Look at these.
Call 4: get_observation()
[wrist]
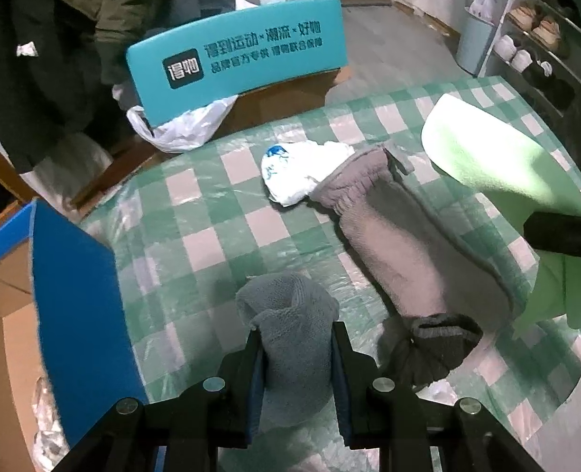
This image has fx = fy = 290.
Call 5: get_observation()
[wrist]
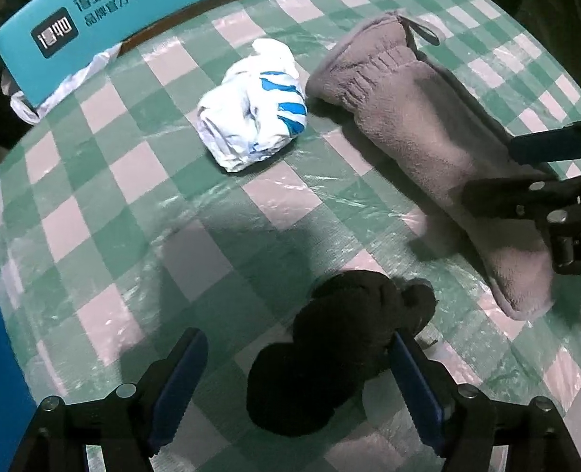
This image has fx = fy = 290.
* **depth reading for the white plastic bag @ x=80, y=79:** 0.25 metres
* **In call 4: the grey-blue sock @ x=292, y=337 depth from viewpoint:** 0.10 metres
